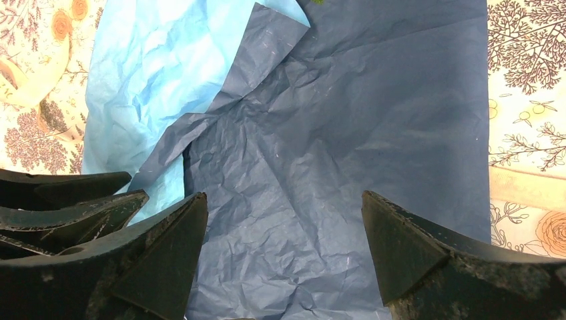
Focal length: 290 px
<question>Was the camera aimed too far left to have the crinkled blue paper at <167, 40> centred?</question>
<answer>no</answer>
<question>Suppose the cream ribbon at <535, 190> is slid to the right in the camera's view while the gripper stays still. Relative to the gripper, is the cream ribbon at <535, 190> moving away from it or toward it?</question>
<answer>away from it</answer>
